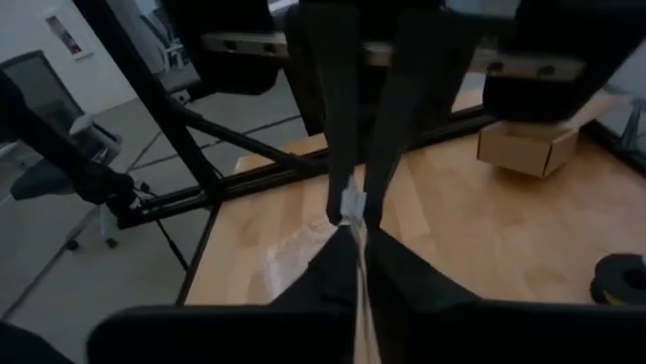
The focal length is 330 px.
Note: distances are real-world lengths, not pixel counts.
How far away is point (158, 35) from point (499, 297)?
14.773ft

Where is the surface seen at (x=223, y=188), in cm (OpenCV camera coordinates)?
(-23.4, 1.1, 74.8)

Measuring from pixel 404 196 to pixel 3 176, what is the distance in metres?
4.377

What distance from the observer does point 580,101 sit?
0.142 m

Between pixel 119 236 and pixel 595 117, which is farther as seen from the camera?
pixel 119 236

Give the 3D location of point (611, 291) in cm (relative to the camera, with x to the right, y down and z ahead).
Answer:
(28.7, 10.9, 32.8)

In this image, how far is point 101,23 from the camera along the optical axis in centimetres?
52.9

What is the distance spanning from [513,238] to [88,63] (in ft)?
18.102

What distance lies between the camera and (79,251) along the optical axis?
6.937 feet

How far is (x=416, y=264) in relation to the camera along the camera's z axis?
7.4 cm

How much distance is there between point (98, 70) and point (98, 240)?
3407 mm

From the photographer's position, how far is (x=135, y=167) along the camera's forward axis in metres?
3.023

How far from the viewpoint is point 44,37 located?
4.148 metres

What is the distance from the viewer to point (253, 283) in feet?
1.739

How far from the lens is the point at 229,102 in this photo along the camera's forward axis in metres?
3.677

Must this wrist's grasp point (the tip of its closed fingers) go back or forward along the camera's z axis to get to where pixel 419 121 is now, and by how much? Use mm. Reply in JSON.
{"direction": "forward", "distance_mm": 42}

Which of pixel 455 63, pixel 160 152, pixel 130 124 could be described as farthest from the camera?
pixel 130 124

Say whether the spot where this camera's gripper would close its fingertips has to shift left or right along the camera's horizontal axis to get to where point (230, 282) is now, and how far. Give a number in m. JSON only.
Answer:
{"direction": "left", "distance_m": 0.171}

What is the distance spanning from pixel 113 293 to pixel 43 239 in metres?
1.239

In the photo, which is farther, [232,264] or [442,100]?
[232,264]

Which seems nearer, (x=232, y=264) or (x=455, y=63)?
(x=455, y=63)

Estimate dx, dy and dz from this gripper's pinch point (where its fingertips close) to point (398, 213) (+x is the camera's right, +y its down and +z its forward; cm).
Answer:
(11.0, 3.2, 44.1)

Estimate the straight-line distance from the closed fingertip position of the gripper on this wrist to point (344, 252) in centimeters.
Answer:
2.8

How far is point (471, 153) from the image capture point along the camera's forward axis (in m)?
0.611

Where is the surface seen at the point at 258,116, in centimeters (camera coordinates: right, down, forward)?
(-62.9, -62.4, 306.1)

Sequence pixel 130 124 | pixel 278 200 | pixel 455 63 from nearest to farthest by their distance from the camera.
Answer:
pixel 455 63, pixel 278 200, pixel 130 124

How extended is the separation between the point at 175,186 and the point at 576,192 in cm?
249.9
